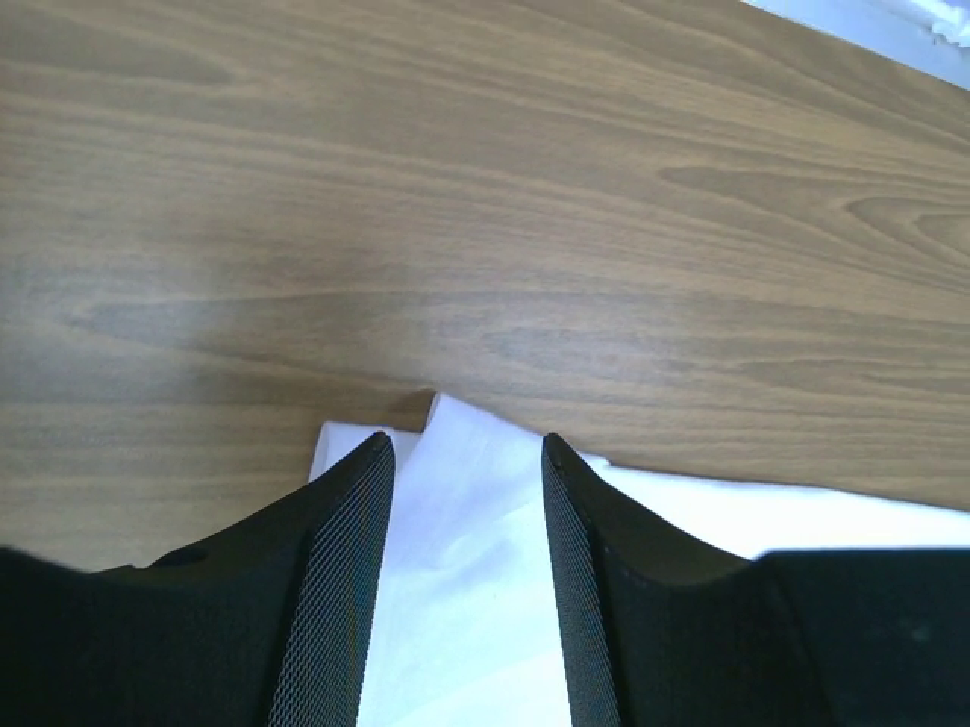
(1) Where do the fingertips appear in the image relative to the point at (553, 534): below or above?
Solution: In the image, the fingertips are above the point at (553, 534).
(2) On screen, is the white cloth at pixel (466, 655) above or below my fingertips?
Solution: The white cloth at pixel (466, 655) appears below the fingertips in the image.
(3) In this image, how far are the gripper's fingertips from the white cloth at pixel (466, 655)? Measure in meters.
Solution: Distance from the claw tips to the white cloth at pixel (466, 655) is estimated at 0.108 m.
